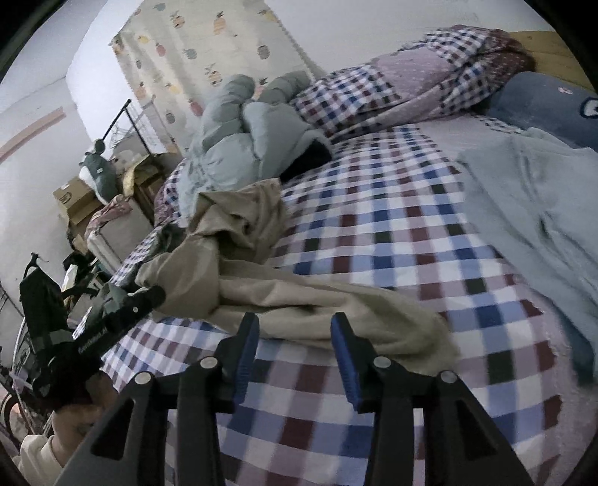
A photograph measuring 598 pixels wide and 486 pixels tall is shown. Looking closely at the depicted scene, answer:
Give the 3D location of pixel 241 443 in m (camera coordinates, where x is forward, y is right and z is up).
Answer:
(0.134, -0.041, -0.144)

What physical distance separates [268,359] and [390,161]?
43.9cm

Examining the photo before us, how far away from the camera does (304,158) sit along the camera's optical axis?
0.542 metres

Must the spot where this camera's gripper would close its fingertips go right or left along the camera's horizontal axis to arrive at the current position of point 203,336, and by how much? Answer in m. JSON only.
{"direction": "left", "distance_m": 0.108}

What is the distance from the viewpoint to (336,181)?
440mm

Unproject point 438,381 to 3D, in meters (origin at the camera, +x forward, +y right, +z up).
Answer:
(0.059, 0.050, -0.042)

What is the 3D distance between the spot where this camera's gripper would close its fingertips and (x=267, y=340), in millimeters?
92

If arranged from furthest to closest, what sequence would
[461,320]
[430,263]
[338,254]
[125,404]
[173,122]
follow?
1. [173,122]
2. [338,254]
3. [430,263]
4. [461,320]
5. [125,404]

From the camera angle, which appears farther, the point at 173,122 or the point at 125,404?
the point at 173,122

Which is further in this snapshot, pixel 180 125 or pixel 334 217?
pixel 180 125

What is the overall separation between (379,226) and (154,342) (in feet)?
1.200

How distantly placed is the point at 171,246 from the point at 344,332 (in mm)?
555

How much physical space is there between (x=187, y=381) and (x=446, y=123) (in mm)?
810

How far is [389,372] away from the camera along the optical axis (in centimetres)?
6.7

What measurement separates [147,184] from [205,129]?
3.655 ft

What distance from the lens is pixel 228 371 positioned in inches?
2.80

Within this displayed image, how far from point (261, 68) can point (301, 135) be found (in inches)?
33.15

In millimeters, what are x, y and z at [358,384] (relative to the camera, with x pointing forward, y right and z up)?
(66, 21, -41)

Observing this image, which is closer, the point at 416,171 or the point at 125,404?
the point at 125,404

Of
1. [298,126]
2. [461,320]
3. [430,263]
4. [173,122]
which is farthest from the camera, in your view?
[173,122]

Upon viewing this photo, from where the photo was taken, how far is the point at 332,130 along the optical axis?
647 millimetres

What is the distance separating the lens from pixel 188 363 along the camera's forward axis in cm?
21.9

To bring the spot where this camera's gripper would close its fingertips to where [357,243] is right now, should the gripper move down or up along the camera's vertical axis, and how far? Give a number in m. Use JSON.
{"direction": "up", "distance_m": 0.057}

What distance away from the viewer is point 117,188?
1.250 meters

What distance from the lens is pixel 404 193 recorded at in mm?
321

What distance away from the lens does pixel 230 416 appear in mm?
156

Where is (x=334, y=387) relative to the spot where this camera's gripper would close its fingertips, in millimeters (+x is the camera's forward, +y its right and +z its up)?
(21, 28, -58)
